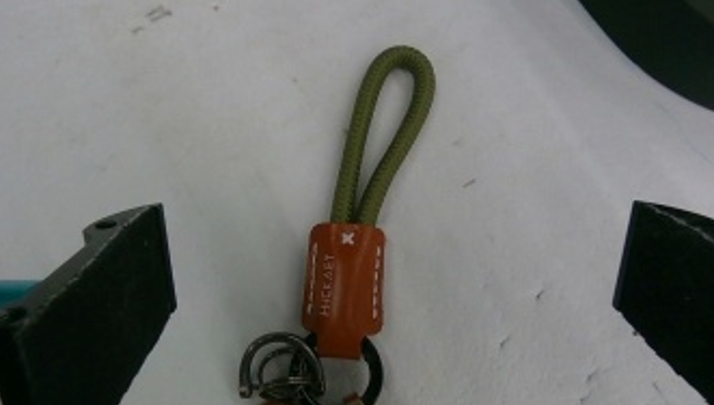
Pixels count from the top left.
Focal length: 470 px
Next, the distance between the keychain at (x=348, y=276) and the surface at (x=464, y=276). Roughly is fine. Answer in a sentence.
It comes to 4 cm.
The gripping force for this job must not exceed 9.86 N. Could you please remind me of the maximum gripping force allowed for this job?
9.86 N
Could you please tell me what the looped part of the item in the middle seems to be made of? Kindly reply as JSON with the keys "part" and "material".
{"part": "loop", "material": "braided cord"}
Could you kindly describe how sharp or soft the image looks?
Slightly soft and grainy
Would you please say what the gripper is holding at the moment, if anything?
Nothing; the jaws are open
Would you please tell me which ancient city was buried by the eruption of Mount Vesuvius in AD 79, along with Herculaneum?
Pompeii
